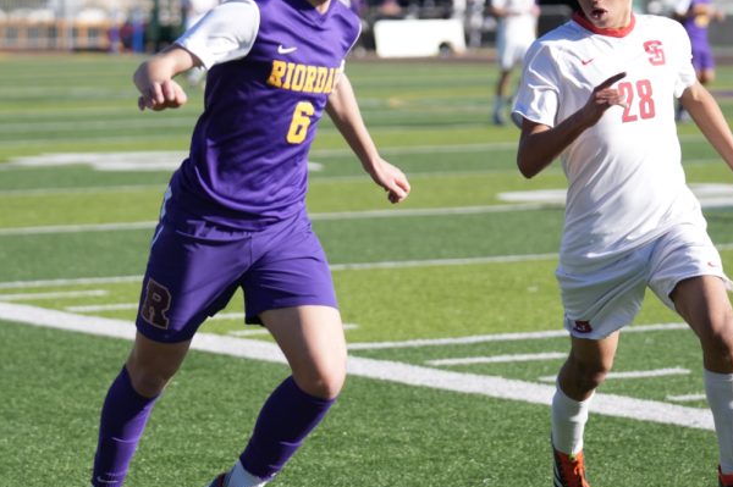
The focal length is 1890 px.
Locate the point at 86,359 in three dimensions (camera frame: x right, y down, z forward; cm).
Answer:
(-119, 49, 809)

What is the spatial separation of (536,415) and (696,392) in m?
0.75

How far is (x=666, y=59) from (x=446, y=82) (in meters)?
29.0

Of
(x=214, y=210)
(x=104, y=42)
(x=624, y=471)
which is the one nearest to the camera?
(x=214, y=210)

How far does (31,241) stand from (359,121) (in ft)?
23.5

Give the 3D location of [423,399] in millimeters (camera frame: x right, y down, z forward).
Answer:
(218, 598, 7235)

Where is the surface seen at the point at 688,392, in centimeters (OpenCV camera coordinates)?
(125, 58, 732)

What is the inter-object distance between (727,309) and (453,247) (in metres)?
6.79

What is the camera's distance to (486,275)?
1064cm

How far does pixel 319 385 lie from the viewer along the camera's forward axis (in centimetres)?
495

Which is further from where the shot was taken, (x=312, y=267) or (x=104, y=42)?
(x=104, y=42)

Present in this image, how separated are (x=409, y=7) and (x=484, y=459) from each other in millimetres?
58713

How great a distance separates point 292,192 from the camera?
198 inches

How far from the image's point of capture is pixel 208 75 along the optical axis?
504 cm

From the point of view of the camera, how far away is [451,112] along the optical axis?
2501 centimetres

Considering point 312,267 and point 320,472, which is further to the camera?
point 320,472

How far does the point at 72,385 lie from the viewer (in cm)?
752

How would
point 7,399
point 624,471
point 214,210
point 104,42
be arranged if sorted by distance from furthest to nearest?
point 104,42
point 7,399
point 624,471
point 214,210

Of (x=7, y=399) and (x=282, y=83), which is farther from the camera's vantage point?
(x=7, y=399)

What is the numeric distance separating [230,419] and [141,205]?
24.9ft

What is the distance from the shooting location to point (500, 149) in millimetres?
19385

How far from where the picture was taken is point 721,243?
11841mm

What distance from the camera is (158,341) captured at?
4886mm
